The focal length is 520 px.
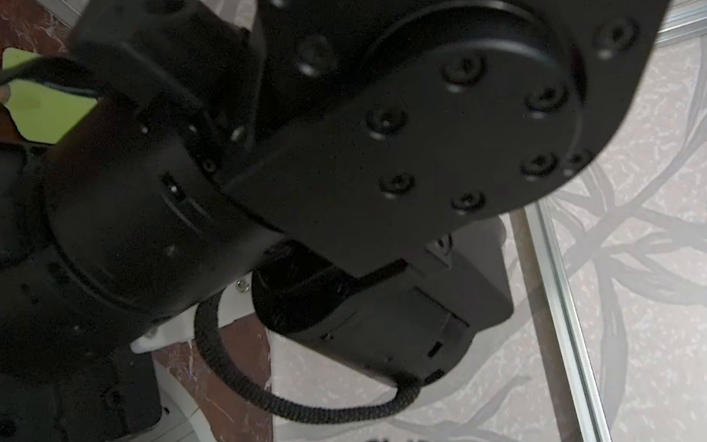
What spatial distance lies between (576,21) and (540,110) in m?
0.013

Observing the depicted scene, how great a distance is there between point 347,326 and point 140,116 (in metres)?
0.075

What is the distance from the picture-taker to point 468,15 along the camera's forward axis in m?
0.064

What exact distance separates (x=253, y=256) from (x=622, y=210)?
25.32 inches

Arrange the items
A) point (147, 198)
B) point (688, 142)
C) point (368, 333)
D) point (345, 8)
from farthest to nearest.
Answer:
point (688, 142) > point (368, 333) > point (147, 198) > point (345, 8)

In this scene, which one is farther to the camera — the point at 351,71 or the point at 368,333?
the point at 368,333

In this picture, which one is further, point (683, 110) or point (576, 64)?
point (683, 110)

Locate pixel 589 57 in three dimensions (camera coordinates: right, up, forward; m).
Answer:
(0.034, 0.022, 0.071)

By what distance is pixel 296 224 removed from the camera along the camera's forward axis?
0.310 ft

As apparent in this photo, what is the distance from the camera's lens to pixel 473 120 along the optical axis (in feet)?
0.242

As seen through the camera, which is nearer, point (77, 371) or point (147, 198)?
point (147, 198)

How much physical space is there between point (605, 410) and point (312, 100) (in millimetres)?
642

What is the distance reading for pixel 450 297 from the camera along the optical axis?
0.154 m

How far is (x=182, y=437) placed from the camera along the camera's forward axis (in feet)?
0.812

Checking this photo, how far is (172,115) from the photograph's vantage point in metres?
0.104

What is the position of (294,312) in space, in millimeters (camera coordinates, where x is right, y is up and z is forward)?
(-16, -24, 154)

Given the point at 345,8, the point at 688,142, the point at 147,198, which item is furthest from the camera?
the point at 688,142

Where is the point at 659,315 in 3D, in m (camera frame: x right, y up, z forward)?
(0.365, -0.105, 0.605)

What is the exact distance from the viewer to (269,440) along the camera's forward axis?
68.1 cm

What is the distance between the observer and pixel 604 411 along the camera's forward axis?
0.600 m

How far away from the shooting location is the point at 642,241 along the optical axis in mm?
632

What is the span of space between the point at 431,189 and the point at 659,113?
715 mm
